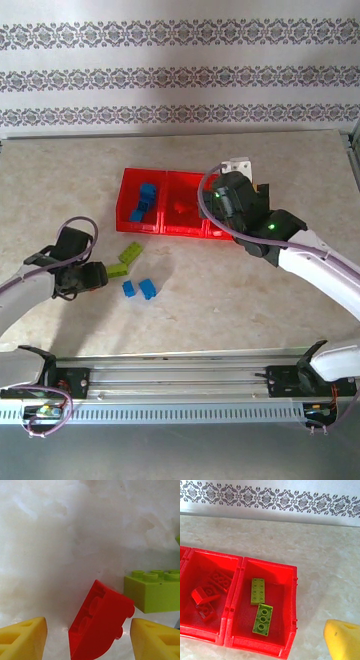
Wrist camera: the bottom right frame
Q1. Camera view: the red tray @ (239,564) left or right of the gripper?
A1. For the red tray @ (239,564), it's left.

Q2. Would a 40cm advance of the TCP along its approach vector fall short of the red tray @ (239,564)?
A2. no

